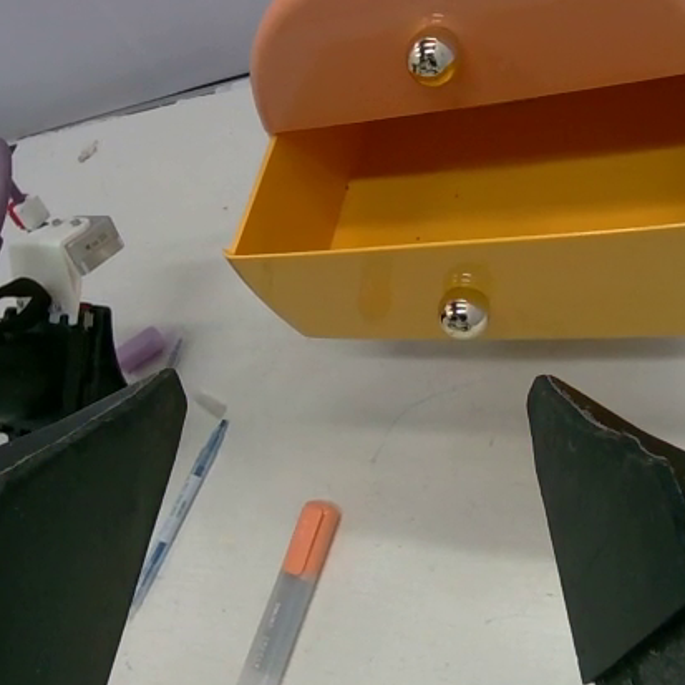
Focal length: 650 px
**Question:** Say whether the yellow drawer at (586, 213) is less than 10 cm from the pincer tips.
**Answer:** Nope.

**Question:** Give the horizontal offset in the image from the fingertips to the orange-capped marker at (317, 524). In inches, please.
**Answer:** Left 1.3 in.

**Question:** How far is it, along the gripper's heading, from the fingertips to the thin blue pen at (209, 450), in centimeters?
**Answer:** ~14.1 cm.

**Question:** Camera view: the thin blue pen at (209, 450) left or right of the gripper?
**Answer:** Left.

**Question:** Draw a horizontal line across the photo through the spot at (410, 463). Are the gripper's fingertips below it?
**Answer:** Nope.

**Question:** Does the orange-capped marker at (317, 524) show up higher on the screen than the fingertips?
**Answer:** Nope.

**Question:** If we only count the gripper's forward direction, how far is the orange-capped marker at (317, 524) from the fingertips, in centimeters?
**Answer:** ~7.0 cm.

